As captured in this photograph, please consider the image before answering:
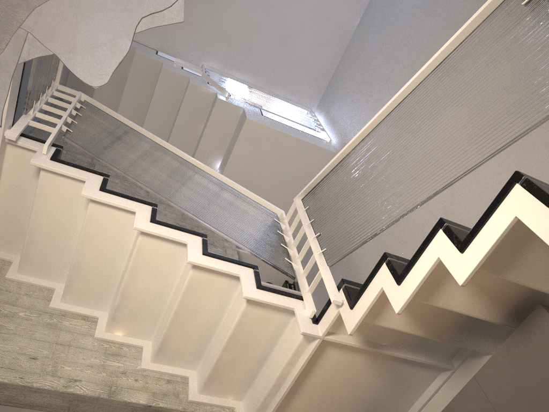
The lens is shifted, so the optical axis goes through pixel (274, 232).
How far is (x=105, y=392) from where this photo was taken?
257 cm

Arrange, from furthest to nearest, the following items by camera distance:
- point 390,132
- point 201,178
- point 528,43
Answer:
point 201,178, point 390,132, point 528,43

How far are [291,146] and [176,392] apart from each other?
9.53ft

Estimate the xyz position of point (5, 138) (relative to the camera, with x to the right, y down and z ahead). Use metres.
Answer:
(-1.48, -0.52, 2.62)

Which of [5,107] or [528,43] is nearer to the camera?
[528,43]

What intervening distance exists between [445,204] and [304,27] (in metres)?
3.20

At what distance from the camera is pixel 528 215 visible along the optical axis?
4.70 feet

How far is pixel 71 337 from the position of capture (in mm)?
2773

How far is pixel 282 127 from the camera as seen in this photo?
493cm

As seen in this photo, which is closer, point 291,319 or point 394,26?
point 291,319

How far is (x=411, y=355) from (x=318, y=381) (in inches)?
20.8

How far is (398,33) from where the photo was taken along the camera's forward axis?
14.7ft

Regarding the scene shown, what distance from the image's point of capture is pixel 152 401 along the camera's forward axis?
2653mm

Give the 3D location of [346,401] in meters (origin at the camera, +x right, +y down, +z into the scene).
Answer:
(0.42, 0.98, 2.77)

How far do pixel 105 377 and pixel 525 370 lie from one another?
2.10 metres

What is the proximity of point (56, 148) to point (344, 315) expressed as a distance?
1891mm

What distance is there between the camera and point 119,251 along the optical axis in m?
2.79

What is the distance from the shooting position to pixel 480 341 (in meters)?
2.39

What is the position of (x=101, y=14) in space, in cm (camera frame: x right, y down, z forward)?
(-27, -34, 74)

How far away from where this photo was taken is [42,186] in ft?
8.80

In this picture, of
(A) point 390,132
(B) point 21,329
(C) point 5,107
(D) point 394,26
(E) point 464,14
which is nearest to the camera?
(A) point 390,132

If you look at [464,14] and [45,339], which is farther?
[464,14]

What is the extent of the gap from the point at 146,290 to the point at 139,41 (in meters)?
3.56
